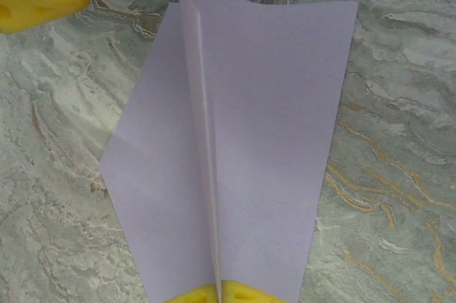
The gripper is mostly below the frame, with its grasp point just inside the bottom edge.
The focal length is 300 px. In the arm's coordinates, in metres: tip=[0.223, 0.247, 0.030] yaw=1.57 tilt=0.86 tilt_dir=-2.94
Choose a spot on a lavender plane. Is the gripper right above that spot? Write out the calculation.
Lavender plane: pixel (231, 153)
Spot straight below the gripper: (230, 299)
Error right in the image ~ 0.003 m
Error up in the image ~ 0.056 m
Image right, in the arm's axes = (cos(yaw), sin(yaw)) = (cos(1.57), sin(1.57)) = (0.001, 1.000)
Image up, in the arm's axes = (-sin(yaw), cos(yaw)) = (-1.000, 0.001)
Move = error right * image right + error up * image up = 0.003 * (0.001, 1.000) + 0.056 * (-1.000, 0.001) = (-0.056, 0.003) m
Target = tip + move = (0.223, 0.247) + (-0.056, 0.003) = (0.167, 0.250) m
Length of the move = sqrt((-0.056)**2 + 0.003**2) = 0.056 m
Lined up (within 0.02 m)? 0.056 >= 0.02, so no
